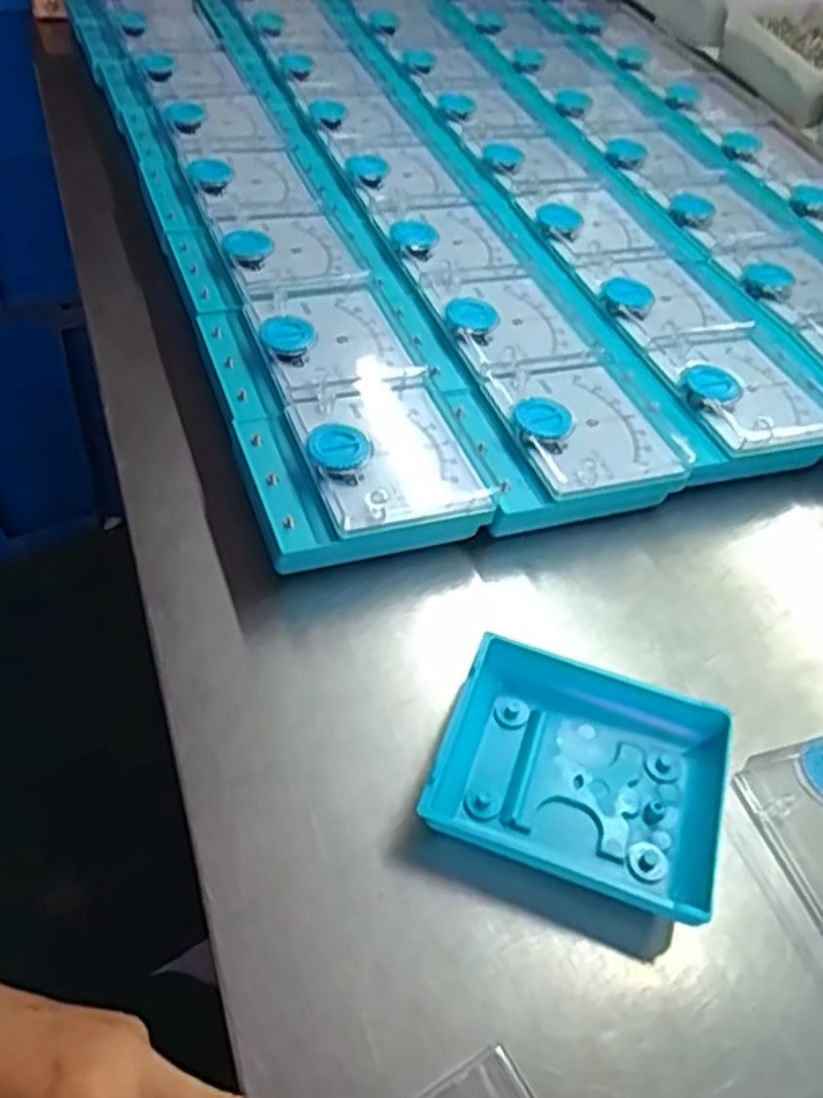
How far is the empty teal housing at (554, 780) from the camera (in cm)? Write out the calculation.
Edge pixels: (438, 746), (720, 840)
Actual size ≈ 12.5 cm
Apparent size = √((720 - 438)² + (840 - 746)²) = 297 px
Focal length ≈ 820 px
Depth = focal length · actual size / apparent size = 820 · 12.5 / 297 = 34.5 cm
